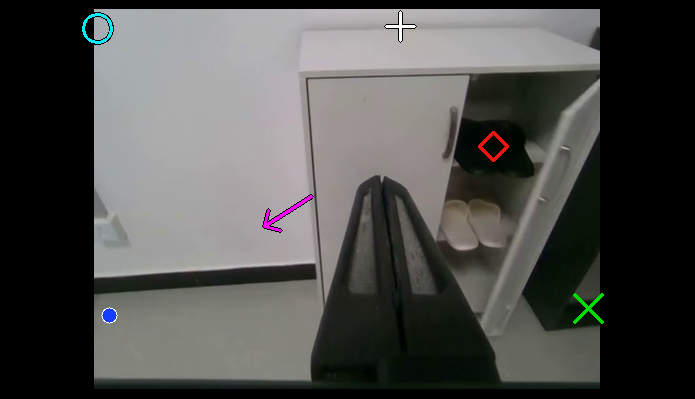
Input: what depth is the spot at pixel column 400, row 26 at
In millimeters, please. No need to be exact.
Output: 705 mm
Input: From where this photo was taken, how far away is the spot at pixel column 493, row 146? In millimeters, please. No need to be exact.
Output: 687 mm
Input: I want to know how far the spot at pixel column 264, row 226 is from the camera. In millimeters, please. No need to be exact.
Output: 975 mm
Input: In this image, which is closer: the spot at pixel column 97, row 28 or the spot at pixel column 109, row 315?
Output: The spot at pixel column 97, row 28
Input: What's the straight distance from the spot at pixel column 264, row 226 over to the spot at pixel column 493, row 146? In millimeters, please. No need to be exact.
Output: 626 mm
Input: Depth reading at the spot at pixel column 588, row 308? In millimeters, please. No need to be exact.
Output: 917 mm
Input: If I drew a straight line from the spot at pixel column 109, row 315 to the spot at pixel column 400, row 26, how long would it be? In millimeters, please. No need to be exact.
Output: 1106 mm
